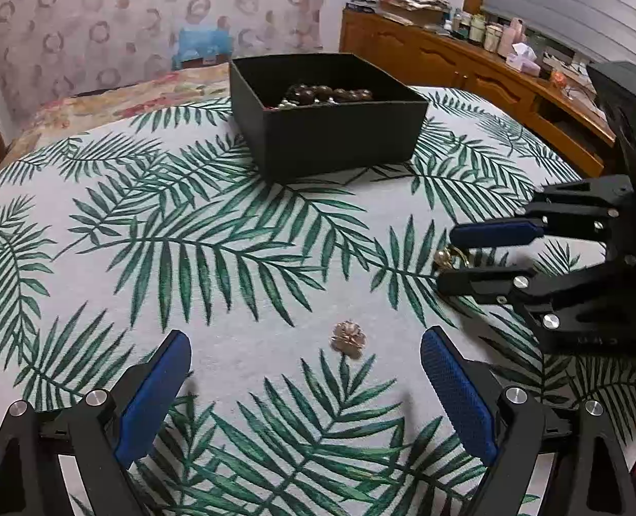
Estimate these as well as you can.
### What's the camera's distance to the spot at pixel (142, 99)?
0.940 meters

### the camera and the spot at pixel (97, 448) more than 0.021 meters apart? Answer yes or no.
yes

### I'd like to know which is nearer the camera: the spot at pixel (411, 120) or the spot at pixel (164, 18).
the spot at pixel (411, 120)

